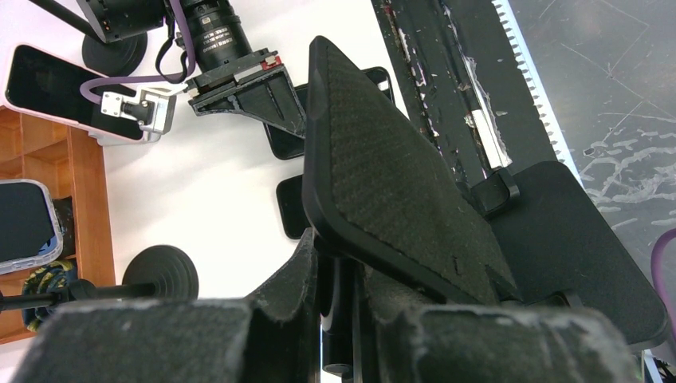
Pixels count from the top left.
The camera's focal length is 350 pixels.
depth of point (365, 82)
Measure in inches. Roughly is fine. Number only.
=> 4
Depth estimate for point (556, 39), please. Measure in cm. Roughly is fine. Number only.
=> 38
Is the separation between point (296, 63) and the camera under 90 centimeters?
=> Yes
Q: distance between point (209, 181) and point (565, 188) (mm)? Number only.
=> 430
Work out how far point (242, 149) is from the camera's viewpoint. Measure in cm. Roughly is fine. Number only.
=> 46
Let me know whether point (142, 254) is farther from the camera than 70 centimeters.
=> No
